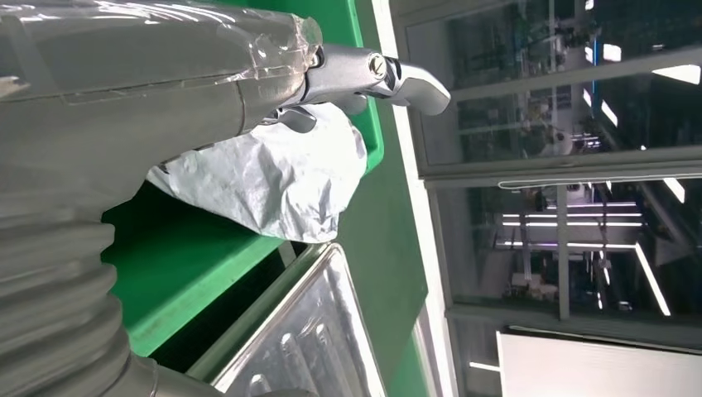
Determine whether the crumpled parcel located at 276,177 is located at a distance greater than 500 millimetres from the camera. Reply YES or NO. NO
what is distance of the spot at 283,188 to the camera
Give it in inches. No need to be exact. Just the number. 8
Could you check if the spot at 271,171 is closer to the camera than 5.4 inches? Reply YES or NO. NO
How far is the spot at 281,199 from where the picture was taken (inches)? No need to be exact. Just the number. 8
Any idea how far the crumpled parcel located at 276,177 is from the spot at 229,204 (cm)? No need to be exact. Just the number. 3
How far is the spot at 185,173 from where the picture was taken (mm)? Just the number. 201
